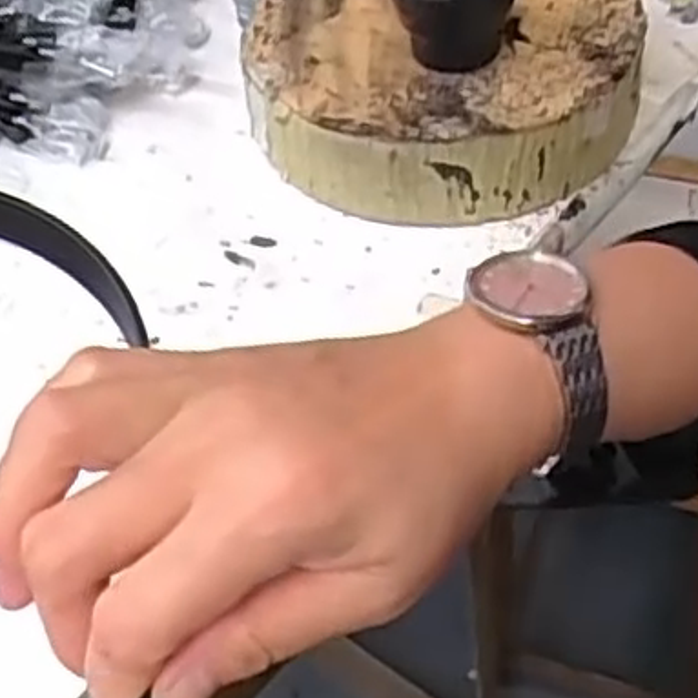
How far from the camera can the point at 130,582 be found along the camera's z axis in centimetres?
24.1

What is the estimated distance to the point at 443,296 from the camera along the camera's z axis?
51.7cm

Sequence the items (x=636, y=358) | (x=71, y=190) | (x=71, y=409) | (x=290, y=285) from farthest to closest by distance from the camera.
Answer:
(x=71, y=190)
(x=290, y=285)
(x=636, y=358)
(x=71, y=409)

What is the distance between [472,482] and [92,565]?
0.088 meters

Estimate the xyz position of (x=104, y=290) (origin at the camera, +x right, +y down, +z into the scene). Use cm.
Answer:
(-6.9, -1.6, 32.5)

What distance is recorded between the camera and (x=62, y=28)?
0.626m

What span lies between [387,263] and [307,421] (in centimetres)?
28.6

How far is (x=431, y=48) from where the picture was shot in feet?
1.763

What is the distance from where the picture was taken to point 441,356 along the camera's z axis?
29.3 cm

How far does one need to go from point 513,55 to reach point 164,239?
18.9 cm

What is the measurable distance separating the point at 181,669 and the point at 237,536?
33 mm

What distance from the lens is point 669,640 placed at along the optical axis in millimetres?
1244

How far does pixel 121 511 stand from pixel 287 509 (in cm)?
3.5

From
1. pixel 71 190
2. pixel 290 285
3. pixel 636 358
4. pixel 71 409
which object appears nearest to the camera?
pixel 71 409

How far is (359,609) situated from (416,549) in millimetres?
19

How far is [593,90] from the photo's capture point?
52.1 centimetres

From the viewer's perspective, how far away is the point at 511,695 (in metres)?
1.413

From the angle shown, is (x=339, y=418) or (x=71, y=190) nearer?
(x=339, y=418)

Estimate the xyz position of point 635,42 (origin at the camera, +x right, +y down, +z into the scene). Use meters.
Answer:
(0.136, -0.146, 0.542)

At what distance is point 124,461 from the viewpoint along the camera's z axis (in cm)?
25.6

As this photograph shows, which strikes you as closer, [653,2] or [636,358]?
[636,358]

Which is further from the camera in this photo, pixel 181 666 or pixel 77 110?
pixel 77 110

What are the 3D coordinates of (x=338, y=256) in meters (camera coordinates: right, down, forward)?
(-0.005, -0.044, 0.541)
